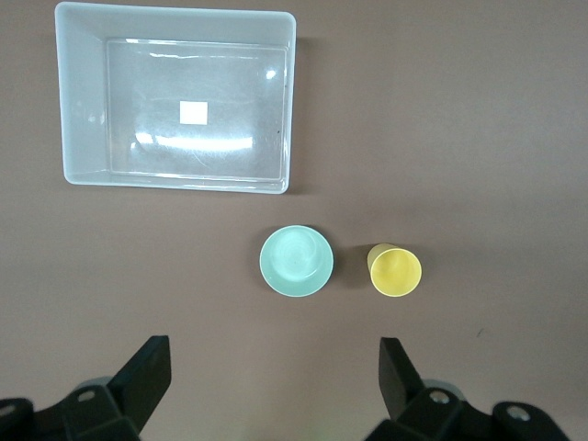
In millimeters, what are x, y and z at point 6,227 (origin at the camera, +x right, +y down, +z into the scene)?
(-502, 5, 610)

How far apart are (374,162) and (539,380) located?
0.513 m

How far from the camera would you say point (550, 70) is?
1.859 feet

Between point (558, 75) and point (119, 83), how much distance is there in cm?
70.7

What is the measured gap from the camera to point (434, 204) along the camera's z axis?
60.2 centimetres

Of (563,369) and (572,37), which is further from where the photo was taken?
(563,369)

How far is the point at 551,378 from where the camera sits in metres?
0.654

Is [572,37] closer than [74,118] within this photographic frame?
No

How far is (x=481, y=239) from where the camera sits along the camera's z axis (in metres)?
0.612

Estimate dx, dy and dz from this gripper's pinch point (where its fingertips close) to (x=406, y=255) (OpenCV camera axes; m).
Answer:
(0.183, -0.013, 0.397)

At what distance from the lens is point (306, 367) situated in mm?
652

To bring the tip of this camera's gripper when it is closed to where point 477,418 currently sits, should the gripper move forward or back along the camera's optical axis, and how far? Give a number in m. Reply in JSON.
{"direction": "back", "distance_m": 0.062}

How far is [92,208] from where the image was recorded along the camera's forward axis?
23.81 inches

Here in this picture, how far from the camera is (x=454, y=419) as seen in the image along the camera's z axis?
0.312 feet

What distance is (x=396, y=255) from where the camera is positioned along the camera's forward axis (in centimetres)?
59.4

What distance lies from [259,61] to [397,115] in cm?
23.8

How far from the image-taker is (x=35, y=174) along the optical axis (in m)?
0.596

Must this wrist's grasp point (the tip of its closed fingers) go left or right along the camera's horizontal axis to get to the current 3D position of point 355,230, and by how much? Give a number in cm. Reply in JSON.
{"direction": "right", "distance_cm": 11.0}

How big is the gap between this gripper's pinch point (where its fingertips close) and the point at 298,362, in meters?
0.523

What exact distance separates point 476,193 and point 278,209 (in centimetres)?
33.5

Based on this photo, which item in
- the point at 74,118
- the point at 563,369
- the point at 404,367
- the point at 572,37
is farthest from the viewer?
the point at 563,369

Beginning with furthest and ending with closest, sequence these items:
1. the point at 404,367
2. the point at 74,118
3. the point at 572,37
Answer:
the point at 572,37
the point at 74,118
the point at 404,367

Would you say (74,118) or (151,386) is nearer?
(151,386)

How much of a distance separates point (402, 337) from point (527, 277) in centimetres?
24.4

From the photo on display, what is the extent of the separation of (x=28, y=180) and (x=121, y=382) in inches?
25.06

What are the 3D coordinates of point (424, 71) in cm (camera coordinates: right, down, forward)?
(20.4, -24.6, 56.8)

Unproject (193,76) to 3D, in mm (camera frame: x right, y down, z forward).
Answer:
(-166, -238, 570)
